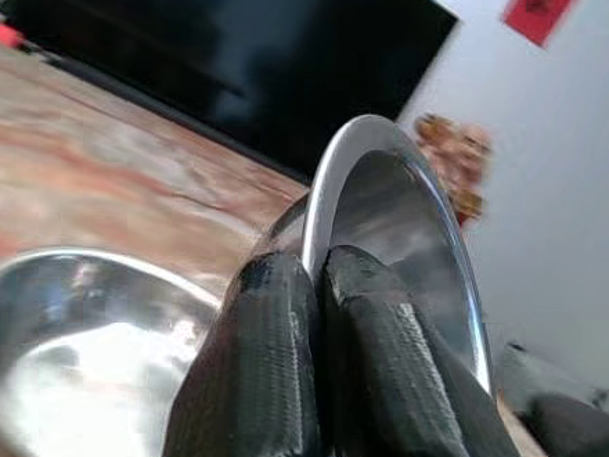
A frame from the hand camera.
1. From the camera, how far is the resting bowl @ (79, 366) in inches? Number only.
10.6
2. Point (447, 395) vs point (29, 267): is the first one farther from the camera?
no
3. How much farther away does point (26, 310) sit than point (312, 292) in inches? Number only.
7.3
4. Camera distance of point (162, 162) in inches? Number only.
27.3
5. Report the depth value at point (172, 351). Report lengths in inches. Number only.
12.2
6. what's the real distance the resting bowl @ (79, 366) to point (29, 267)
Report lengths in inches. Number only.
2.2
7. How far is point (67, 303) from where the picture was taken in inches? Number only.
11.3
